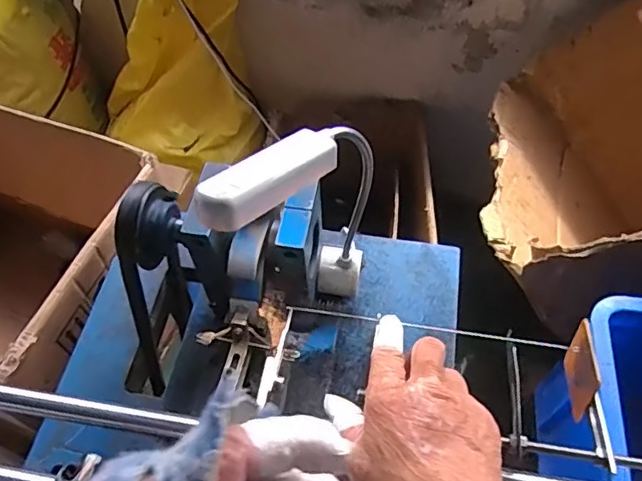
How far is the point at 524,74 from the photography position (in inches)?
35.75

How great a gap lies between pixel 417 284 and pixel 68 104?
94.0 cm

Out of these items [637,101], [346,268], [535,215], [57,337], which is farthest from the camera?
[637,101]

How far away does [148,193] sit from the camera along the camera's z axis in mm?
405

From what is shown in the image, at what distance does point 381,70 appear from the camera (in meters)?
1.082

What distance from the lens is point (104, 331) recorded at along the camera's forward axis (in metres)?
0.506

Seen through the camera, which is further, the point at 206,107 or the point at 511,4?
the point at 206,107

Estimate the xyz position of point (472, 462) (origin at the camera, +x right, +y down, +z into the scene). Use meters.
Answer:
(0.075, 0.109, 0.275)

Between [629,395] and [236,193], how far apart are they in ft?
2.891

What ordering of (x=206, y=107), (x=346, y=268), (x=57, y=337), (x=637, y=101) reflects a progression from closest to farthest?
(x=346, y=268) < (x=57, y=337) < (x=637, y=101) < (x=206, y=107)

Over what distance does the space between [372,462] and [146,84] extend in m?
0.983

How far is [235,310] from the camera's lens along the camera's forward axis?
395mm

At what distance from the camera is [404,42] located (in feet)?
3.374

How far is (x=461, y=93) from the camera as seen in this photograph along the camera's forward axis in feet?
3.548

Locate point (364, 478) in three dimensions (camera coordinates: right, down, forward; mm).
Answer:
(22, 121, 284)

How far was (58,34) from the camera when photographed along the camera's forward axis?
1078 millimetres

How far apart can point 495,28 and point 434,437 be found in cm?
85.3

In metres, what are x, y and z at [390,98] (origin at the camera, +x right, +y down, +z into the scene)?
(0.140, -0.284, 1.119)

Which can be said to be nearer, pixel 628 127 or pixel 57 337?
pixel 57 337

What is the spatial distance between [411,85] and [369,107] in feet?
0.310

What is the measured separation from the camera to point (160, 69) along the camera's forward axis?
1.062 m

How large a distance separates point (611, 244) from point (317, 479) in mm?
545
